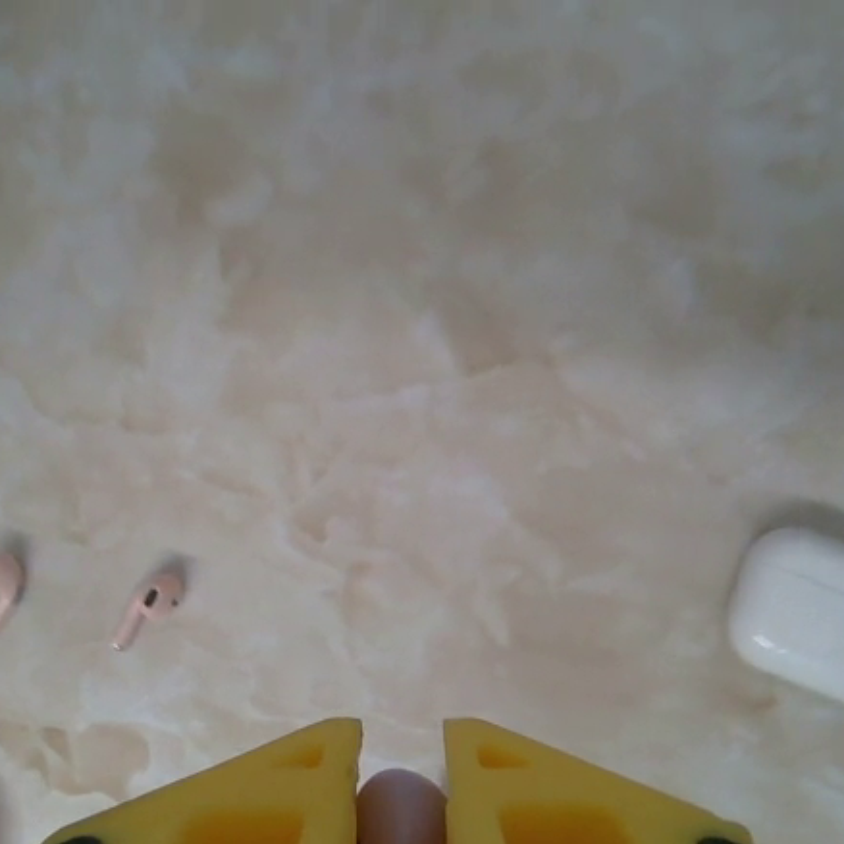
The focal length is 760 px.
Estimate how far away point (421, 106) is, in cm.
27.6
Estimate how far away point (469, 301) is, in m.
0.265
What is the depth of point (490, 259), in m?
0.266
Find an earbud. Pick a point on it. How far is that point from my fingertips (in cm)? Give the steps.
Where the fingertips would meet: pixel (404, 756), depth: about 9.3 cm
Earbud: pixel (160, 596), depth: about 24.9 cm
Ahead = object depth - fingertip depth = 24.9 - 9.3 = 15.6 cm
Right of the fingertips: about -7.9 cm
Down from the fingertips: about 0.6 cm
Straight-line distance = sqrt(ahead^2 + right^2 + down^2) = sqrt(15.6^2 + (-7.9)^2 + 0.6^2) = 17.5 cm
